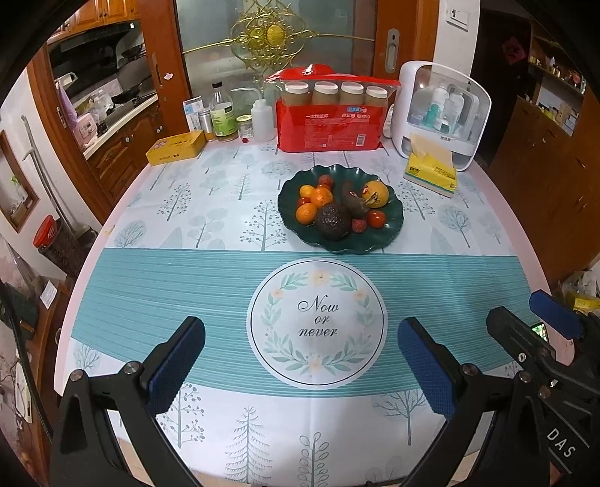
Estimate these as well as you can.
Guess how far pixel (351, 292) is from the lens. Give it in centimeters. 34 cm
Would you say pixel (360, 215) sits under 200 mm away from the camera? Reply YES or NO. NO
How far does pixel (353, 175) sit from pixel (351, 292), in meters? 0.28 m
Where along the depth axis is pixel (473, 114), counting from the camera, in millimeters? 398 mm
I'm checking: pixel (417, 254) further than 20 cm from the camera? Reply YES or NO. YES
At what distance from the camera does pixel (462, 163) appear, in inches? 21 in
